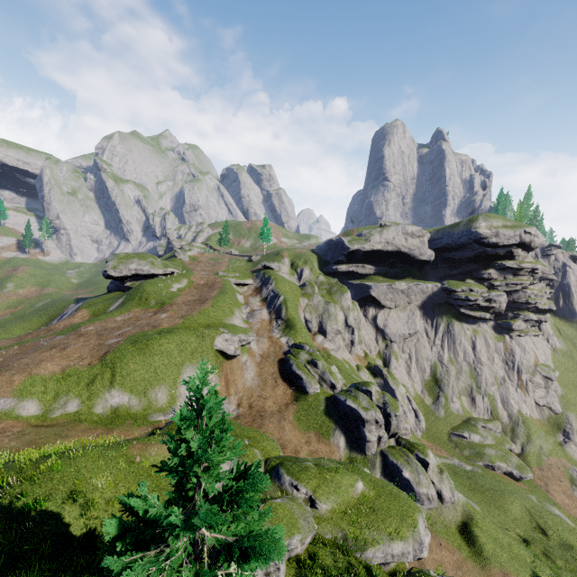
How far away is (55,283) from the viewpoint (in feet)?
256

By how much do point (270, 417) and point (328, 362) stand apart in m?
10.7

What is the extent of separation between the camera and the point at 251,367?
36.3 meters

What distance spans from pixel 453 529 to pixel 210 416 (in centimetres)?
2973

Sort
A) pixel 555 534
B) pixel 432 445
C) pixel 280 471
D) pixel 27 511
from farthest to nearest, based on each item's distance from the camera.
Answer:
1. pixel 432 445
2. pixel 555 534
3. pixel 280 471
4. pixel 27 511

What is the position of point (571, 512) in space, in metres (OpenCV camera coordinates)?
(40.23, 31.89, 41.06)

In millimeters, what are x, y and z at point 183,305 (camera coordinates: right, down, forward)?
(-15780, 2506, 43344)

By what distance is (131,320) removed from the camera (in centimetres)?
3894

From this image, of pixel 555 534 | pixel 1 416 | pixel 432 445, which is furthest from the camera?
pixel 432 445

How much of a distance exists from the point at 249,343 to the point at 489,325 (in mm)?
57241

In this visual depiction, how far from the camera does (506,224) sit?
202ft

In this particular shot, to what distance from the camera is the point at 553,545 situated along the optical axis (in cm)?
3334

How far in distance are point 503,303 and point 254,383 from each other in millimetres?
57689

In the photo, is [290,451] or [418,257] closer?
[290,451]

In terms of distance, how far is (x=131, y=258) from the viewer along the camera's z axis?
57125 mm

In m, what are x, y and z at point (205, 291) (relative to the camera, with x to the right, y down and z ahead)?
(-14.27, 0.54, 49.38)

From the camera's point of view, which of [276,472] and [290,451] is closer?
[276,472]

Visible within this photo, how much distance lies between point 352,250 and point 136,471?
55.7 meters

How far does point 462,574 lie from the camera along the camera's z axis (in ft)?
72.3

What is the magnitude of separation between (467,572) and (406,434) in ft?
35.2

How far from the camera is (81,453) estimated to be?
17297 mm

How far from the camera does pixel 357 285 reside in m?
66.1

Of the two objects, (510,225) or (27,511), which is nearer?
(27,511)
